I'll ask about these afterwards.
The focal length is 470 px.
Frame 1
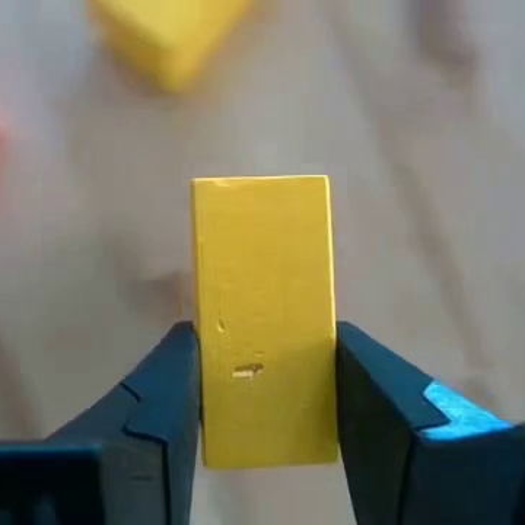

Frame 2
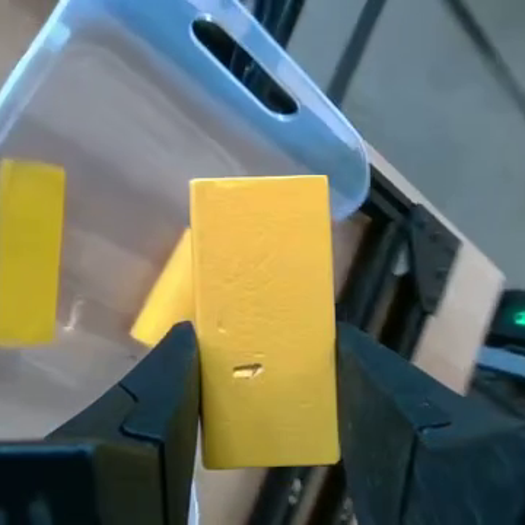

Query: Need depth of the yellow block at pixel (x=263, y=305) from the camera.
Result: Roughly 8.9 centimetres.
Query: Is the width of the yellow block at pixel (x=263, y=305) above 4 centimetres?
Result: No.
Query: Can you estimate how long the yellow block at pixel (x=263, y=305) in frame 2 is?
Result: Roughly 5.5 centimetres.
